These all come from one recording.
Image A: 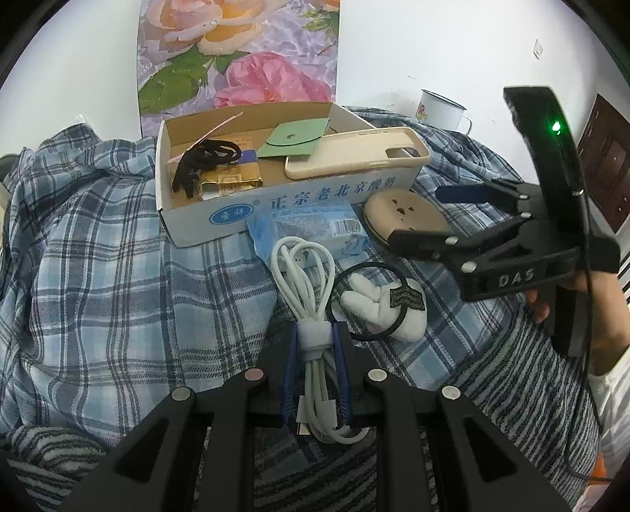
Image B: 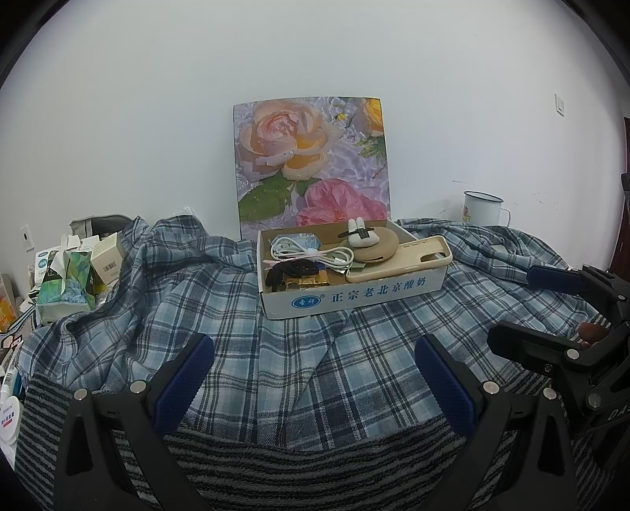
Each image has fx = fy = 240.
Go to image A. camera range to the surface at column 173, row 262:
5 inches
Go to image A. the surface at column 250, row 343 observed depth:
5 inches
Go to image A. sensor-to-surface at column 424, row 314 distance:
5 inches
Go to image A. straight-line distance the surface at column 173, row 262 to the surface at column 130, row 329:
2 inches
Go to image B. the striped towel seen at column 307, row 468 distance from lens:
4 inches
